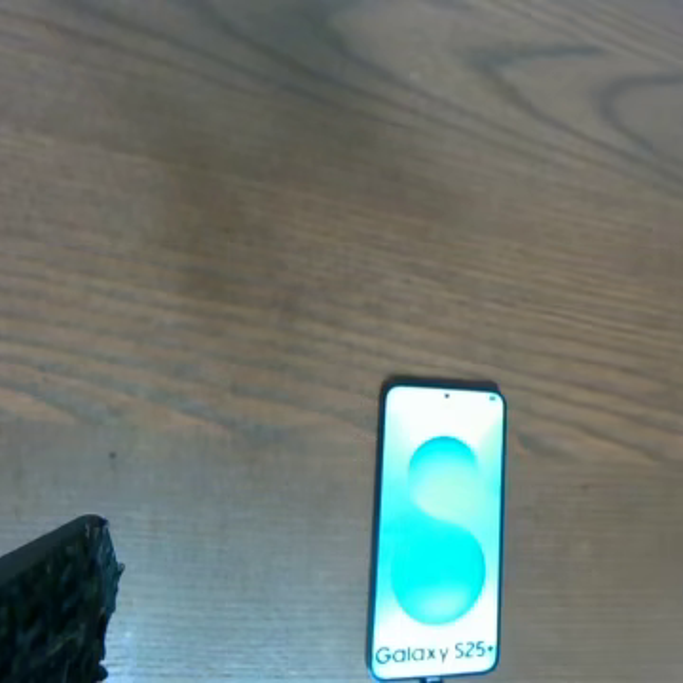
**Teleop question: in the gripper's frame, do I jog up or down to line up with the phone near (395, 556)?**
It's down.

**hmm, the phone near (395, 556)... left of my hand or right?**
The answer is left.

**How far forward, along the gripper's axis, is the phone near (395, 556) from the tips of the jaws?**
17.5 cm along the approach axis.

